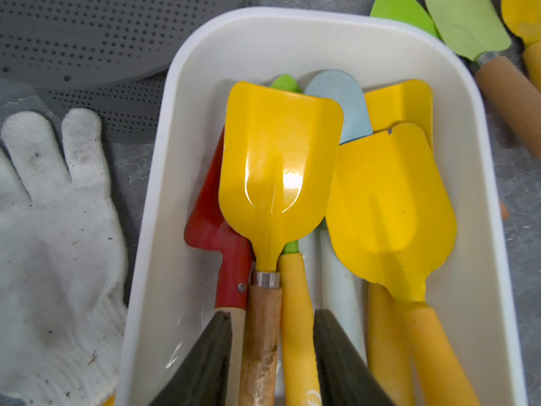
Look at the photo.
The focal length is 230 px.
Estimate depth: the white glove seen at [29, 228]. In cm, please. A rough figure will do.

15 cm

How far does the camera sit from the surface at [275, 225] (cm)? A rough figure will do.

14 cm

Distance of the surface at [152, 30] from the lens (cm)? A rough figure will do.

12 cm

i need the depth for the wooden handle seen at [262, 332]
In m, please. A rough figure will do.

0.13 m

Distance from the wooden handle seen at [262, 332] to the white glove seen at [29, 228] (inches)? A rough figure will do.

6 in

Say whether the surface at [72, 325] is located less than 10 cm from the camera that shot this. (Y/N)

N

